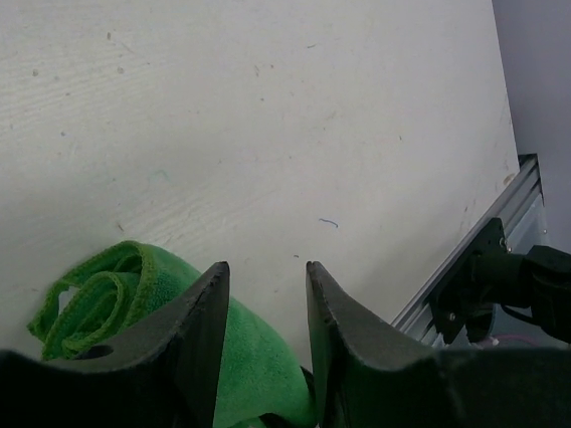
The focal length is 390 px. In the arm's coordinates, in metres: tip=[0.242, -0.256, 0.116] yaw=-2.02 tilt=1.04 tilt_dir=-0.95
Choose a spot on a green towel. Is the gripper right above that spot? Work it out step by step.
Green towel: pixel (130, 278)
Going straight down, the gripper lands at: (155, 244)
Offset right in the image ≈ -0.024 m
Offset up in the image ≈ -0.014 m
Image right, in the arm's axes = (cos(yaw), sin(yaw)) = (cos(-2.02), sin(-2.02)) = (-0.434, -0.901)
Image up, in the arm's axes = (-sin(yaw), cos(yaw)) = (0.901, -0.434)
Move = offset right · image right + offset up · image up = -0.024 · (-0.434, -0.901) + (-0.014) · (0.901, -0.434) = (-0.002, 0.028) m
Goal = tip + move = (0.242, -0.256) + (-0.002, 0.028) = (0.240, -0.228) m
Distance to move = √((-0.002)² + 0.028²) = 0.028 m
Lined up (within 0.02 m)? 0.028 ≥ 0.02, so no
